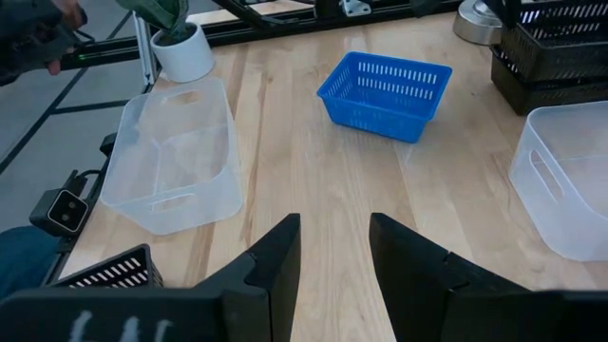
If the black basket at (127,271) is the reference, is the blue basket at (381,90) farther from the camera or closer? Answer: Farther.
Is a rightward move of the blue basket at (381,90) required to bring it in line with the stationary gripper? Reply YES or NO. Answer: NO.
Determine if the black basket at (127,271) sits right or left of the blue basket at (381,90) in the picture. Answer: Left.
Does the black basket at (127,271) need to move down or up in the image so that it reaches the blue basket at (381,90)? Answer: Up.
